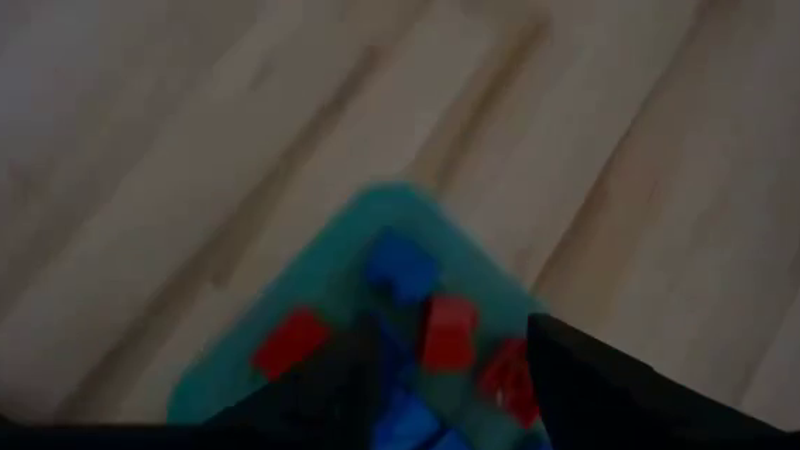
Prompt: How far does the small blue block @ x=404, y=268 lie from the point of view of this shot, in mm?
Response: 205 mm

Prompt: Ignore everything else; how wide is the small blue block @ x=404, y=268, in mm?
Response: 22 mm

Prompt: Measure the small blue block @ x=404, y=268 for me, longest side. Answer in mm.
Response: 33 mm

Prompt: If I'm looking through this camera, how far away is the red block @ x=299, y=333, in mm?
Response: 196 mm

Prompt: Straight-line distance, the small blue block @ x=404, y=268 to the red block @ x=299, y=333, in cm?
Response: 5.3 cm

